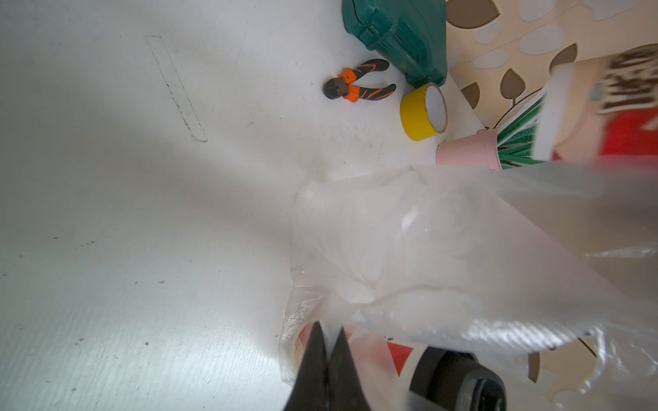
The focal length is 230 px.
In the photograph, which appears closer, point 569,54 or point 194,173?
point 194,173

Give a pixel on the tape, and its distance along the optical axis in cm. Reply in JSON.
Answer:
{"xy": [414, 117], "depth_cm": 41.2}

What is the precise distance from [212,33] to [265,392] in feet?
1.14

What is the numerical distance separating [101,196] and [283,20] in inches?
10.33

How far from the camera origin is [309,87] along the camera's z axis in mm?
301

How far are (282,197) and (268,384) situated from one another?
7.31 inches

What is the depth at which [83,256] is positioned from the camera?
0.534 ft

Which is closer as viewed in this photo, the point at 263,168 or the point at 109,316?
the point at 109,316

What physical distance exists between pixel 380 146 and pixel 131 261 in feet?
1.14

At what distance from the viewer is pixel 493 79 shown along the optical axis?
619 millimetres

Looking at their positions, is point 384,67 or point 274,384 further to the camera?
point 384,67

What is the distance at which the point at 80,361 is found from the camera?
6.24 inches

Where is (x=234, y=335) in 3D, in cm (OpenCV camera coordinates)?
(-9.0, 11.9, 22.3)

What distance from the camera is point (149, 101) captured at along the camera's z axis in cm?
19.4

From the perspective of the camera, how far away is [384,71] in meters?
0.41

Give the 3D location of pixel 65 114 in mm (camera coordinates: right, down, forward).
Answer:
(-185, -60, 162)

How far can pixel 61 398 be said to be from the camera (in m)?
0.15

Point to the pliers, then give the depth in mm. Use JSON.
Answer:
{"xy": [356, 91], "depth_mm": 335}

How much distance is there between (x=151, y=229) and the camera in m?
0.19
